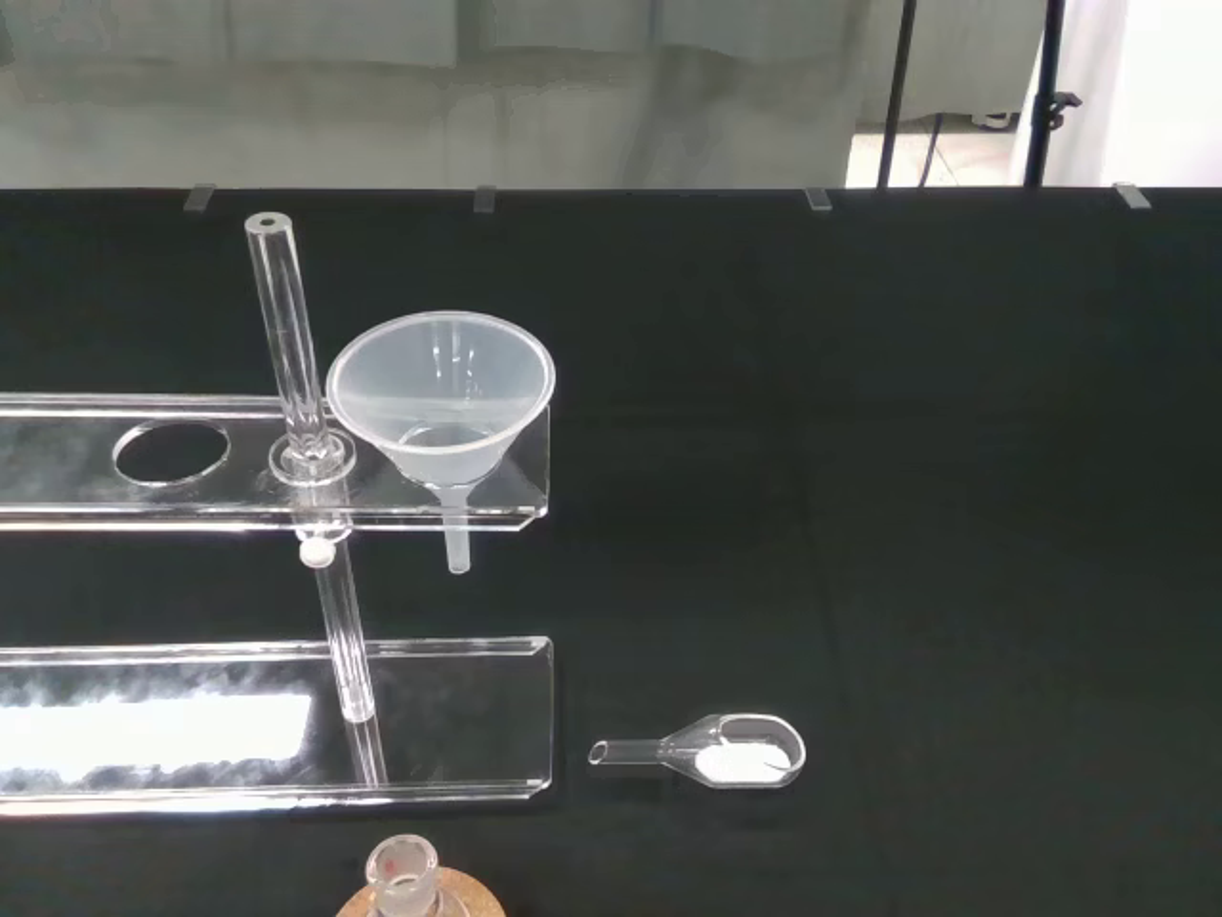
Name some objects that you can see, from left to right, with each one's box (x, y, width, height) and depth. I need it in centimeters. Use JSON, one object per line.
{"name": "clear acrylic rack", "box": [0, 214, 554, 602], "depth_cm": 60.0}
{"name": "clear glass tube", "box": [244, 214, 130, 508], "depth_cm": 48.3}
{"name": "clear plastic funnel", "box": [327, 311, 229, 262], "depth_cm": 49.7}
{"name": "glass weighing scoop", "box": [588, 713, 218, 76], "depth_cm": 58.5}
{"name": "black metal stand", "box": [1023, 0, 58, 187], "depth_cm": 125.9}

